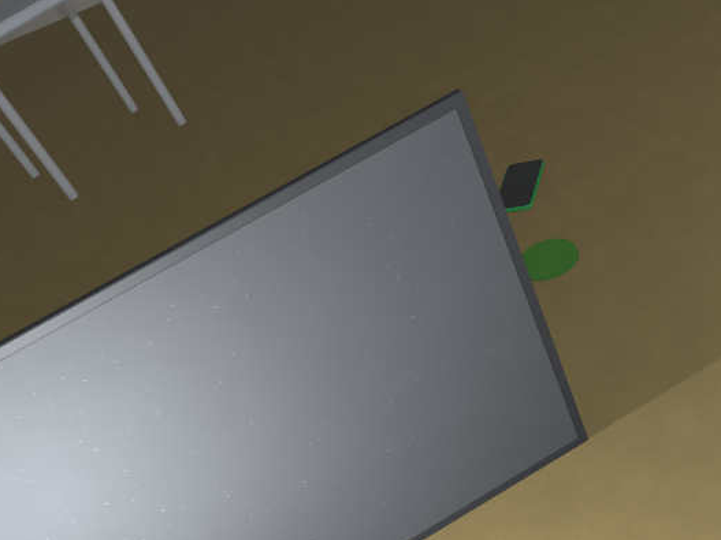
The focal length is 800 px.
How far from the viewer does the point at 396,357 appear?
0.630 meters

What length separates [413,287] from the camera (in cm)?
60.6

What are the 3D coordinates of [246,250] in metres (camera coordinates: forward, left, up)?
(0.551, 0.077, 0.013)

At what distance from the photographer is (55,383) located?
0.551 meters

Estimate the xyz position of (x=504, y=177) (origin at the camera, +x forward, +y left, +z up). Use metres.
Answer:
(1.448, -0.263, 0.169)

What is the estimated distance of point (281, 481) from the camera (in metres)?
0.650

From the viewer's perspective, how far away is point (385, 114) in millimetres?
1898

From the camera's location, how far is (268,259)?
0.558 meters

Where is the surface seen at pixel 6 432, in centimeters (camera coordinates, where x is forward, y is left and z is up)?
(55.6, 24.1, -11.2)

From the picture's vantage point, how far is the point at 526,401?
69.6cm

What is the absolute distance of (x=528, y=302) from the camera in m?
0.648

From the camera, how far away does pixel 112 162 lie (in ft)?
7.919
